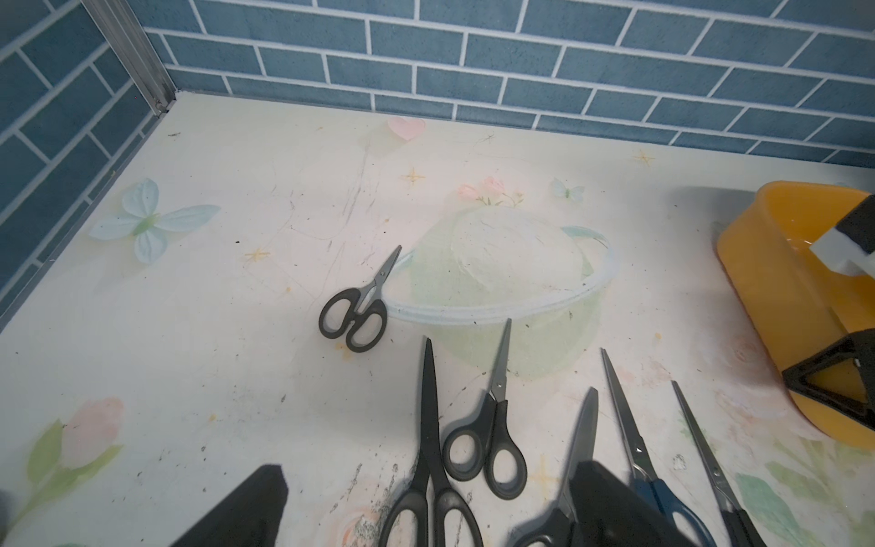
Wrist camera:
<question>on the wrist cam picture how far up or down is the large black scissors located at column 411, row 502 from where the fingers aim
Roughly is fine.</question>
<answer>down by 132 millimeters</answer>
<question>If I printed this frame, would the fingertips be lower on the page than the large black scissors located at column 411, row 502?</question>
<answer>no</answer>
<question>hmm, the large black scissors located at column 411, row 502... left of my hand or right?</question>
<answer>left</answer>
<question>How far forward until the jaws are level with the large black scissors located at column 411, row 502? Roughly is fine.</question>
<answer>66 millimeters</answer>
